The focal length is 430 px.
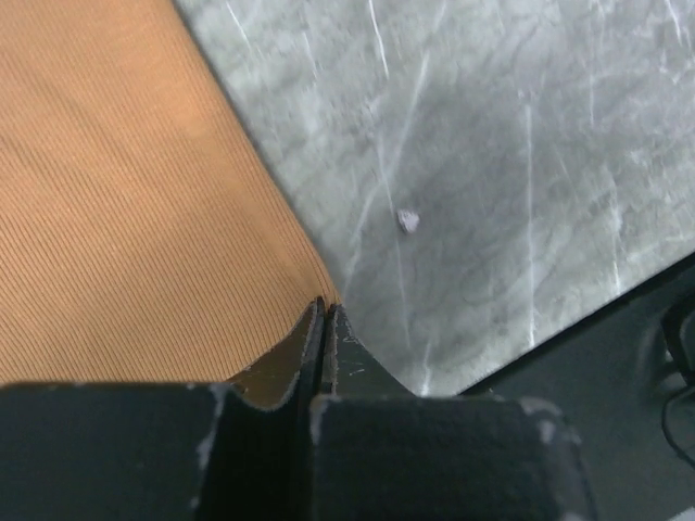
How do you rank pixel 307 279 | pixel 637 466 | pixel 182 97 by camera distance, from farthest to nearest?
pixel 637 466
pixel 307 279
pixel 182 97

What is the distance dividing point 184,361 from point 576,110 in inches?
6.46

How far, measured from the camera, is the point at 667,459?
193 mm

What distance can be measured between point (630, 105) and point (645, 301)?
3.07 inches

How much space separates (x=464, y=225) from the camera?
0.15 m

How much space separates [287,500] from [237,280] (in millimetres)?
86

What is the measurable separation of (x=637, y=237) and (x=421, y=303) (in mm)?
91

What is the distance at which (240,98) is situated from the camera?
5.24 inches

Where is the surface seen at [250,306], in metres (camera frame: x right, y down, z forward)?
(-0.033, 0.015, 0.146)

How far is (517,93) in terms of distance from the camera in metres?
0.14

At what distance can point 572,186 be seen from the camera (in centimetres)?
15.6

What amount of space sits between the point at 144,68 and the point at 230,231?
54 millimetres

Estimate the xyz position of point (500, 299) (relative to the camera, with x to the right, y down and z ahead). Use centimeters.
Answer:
(5.9, 1.4, 16.4)

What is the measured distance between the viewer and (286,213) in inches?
5.55

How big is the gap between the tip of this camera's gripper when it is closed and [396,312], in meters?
0.03

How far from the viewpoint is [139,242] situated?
136 mm

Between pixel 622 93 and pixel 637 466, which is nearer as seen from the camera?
pixel 622 93

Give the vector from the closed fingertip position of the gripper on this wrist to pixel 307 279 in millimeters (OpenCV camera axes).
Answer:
(-7, -12, -2)

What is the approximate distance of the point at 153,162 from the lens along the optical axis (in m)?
0.13

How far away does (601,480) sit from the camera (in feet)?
0.62

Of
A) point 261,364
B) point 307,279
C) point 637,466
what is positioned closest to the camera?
point 261,364

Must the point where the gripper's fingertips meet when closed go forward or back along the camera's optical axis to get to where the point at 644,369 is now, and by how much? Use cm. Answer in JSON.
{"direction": "forward", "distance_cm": 3.0}

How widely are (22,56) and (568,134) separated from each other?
0.577 feet

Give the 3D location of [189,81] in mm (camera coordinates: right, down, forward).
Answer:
(-47, -54, 126)

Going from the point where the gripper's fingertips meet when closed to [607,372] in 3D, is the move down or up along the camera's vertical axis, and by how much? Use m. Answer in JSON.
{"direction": "down", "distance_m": 0.029}

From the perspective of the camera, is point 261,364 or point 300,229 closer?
point 261,364

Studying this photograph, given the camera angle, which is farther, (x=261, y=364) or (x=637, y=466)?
(x=637, y=466)
